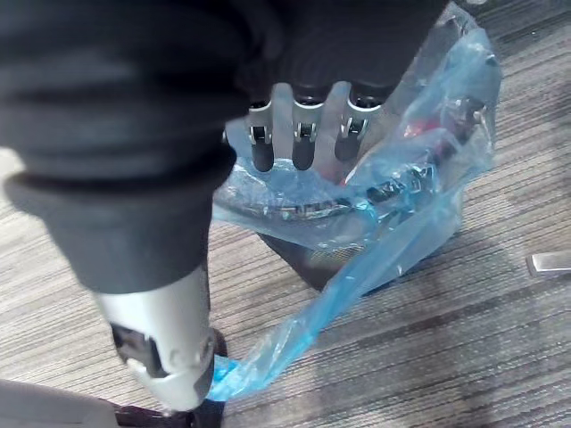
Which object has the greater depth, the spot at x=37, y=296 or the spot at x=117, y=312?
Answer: the spot at x=37, y=296
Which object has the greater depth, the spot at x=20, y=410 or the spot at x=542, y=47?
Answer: the spot at x=542, y=47
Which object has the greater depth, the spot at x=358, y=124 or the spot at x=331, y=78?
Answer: the spot at x=358, y=124
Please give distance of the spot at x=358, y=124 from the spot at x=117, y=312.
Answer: 5.2 in
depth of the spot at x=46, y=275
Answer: 24.6 in
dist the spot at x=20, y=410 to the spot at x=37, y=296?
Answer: 24.1 in
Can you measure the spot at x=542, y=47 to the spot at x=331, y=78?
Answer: 24.1 in
